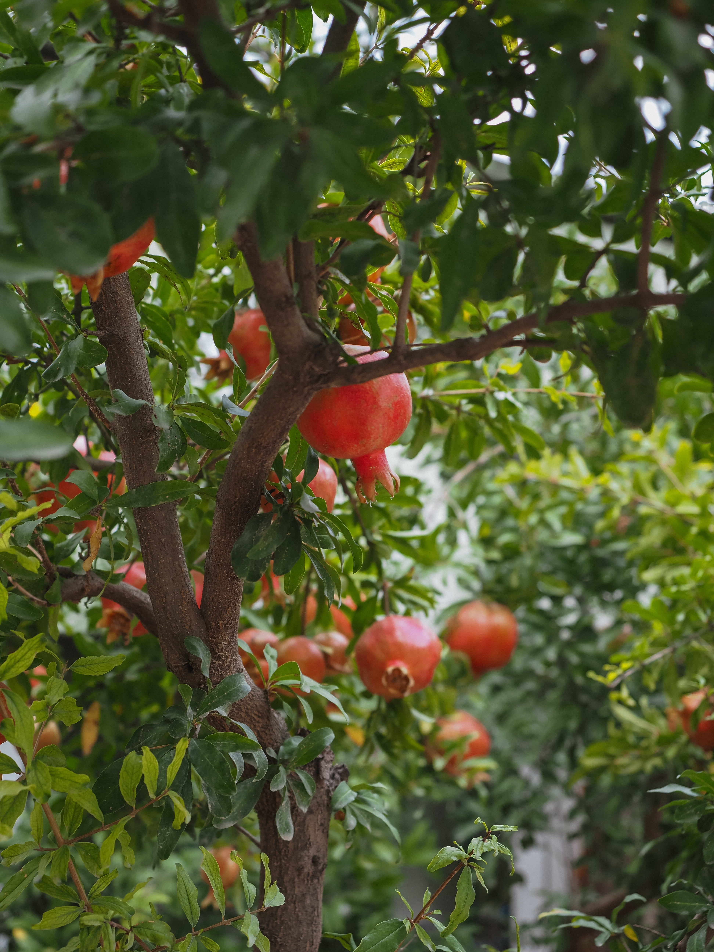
(1) what is distance of the tree trunk at (300, 861) to the camera
Tell me briefly.
Solution: Around 0.961 m.
(2) How much distance separates the camera from point (465, 38)? Tell me briefly.
Solution: Estimated at 0.678 m.
(3) Who's closer to the camera, the ripe pomegranate at (361, 425) or point (122, 695)? Tell me briefly.
Solution: The ripe pomegranate at (361, 425), by the look of it.
(4) How far into the scene is point (328, 435), counting from the camera? Tell me briefly.
Solution: It's 0.839 m away.
(5) Depth of point (314, 530) from the viewer? Tell me briefly.
Solution: Roughly 0.872 m.
(6) Distance of the tree trunk at (300, 861) relative to the ripe pomegranate at (361, 425)? Tell me briefly.
Solution: 0.397 m
